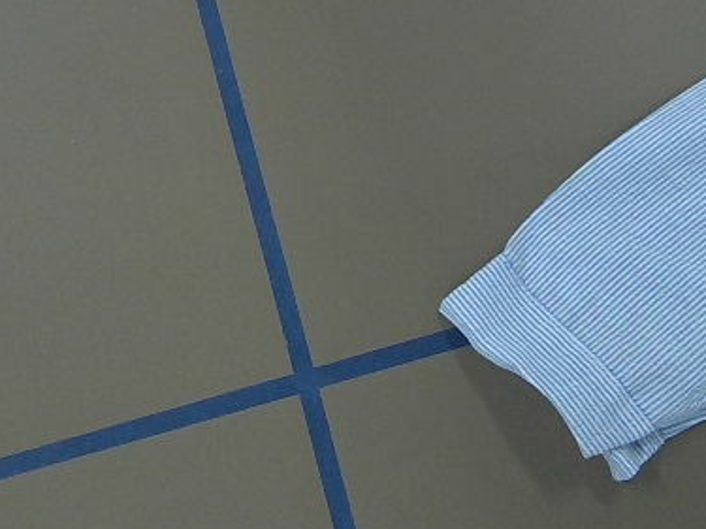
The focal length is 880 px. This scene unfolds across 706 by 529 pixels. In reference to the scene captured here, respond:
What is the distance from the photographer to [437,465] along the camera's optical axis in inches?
16.69

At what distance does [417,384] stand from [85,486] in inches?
6.64

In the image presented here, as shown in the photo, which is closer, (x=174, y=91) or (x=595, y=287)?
(x=595, y=287)

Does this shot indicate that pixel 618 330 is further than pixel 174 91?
No

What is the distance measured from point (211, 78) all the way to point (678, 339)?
0.265 m

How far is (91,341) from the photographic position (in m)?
0.444

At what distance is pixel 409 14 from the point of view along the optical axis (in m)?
0.448

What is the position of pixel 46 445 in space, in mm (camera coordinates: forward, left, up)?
(441, 151, -89)

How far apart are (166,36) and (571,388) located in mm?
272

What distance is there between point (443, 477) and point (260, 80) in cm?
21.8

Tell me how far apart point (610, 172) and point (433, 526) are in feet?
0.621

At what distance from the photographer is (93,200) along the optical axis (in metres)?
0.452

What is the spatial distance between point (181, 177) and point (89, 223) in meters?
0.053

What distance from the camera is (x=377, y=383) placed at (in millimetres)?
430

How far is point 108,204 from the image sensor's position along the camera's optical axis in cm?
45.1

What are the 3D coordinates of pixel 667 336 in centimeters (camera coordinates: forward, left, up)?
(41.1, -14.7, -3.3)

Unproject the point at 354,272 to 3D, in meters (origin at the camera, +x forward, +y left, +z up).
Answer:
(0.437, -0.001, -0.004)

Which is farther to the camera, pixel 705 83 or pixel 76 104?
pixel 76 104

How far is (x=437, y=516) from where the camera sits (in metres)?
0.422

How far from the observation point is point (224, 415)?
0.435m

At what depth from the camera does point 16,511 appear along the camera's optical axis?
438mm
